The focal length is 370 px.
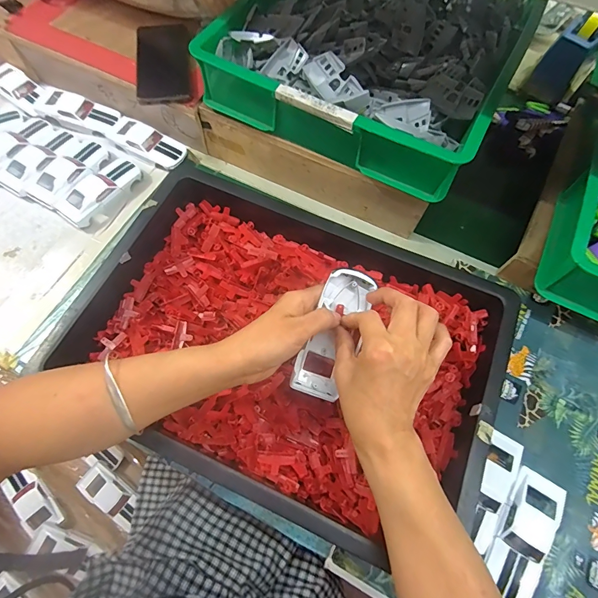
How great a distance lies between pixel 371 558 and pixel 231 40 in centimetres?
60.2

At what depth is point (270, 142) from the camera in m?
0.525

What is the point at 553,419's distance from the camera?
1.505 feet

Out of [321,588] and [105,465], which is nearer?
[321,588]

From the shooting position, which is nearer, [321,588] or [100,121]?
[321,588]

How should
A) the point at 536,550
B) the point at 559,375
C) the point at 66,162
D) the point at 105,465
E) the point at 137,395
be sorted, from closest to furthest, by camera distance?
1. the point at 137,395
2. the point at 536,550
3. the point at 559,375
4. the point at 66,162
5. the point at 105,465

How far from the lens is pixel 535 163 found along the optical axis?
63.4 cm

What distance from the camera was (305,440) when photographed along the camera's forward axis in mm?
398

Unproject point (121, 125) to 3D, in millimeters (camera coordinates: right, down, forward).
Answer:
(-290, -282, 599)

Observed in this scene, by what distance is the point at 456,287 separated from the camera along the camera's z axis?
1.458ft

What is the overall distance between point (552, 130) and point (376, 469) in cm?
65.8

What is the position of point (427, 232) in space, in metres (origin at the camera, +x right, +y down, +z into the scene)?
(0.196, -0.101, 0.573)

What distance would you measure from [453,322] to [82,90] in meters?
0.689

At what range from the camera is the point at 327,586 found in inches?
19.63

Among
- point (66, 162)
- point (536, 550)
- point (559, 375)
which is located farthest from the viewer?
point (66, 162)

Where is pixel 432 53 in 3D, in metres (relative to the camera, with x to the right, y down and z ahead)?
(0.198, -0.365, 0.561)

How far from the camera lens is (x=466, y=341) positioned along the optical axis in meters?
0.427

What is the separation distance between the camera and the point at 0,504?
614 mm

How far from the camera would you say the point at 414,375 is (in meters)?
0.306

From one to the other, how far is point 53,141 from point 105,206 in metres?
0.157

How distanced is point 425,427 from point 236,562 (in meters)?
0.283

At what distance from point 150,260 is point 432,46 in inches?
20.23

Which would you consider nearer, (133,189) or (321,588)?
(321,588)
